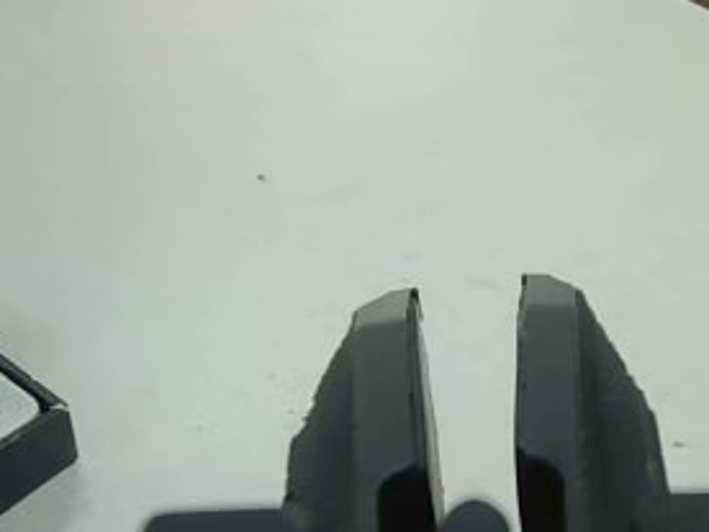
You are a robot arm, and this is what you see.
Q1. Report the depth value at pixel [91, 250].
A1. 0.264 m

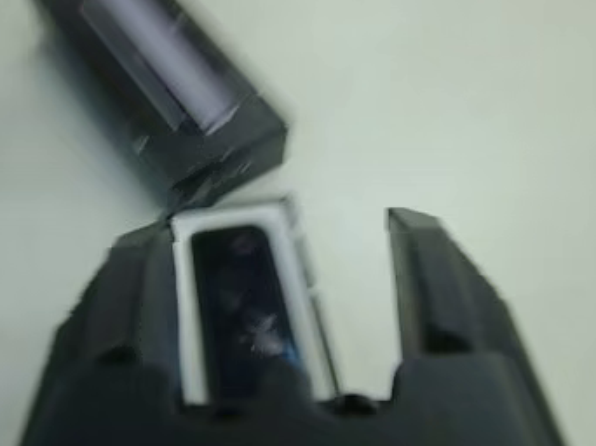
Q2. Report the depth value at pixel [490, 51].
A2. 0.265 m

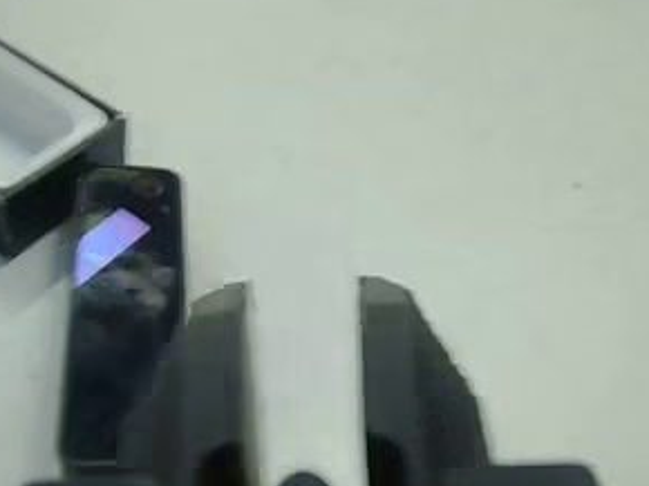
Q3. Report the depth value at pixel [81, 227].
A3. 0.166 m

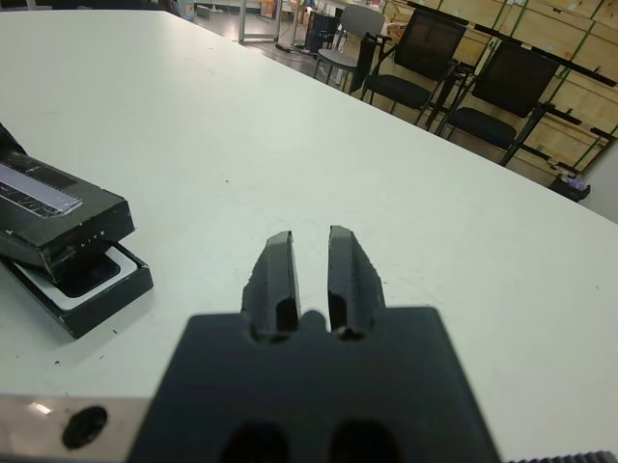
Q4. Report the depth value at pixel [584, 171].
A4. 2.029 m

